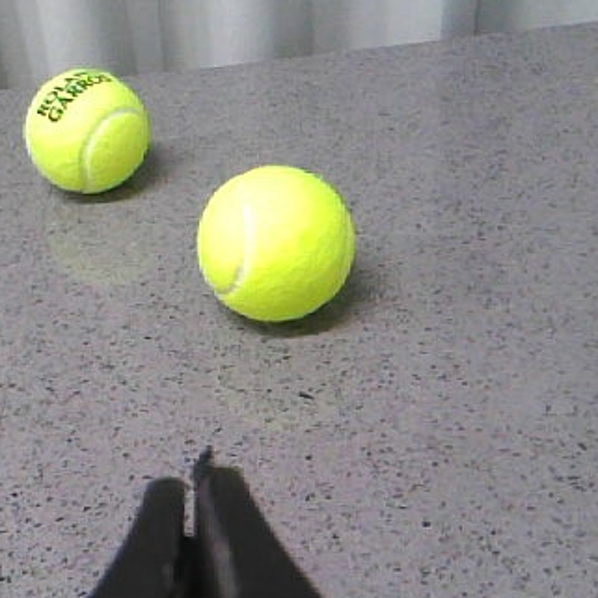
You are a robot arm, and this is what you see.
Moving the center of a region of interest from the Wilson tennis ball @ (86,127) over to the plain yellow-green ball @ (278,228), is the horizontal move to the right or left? right
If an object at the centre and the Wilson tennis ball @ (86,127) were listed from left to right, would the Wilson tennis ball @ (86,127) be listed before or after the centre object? before
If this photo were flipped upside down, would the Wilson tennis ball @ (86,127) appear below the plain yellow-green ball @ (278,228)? yes
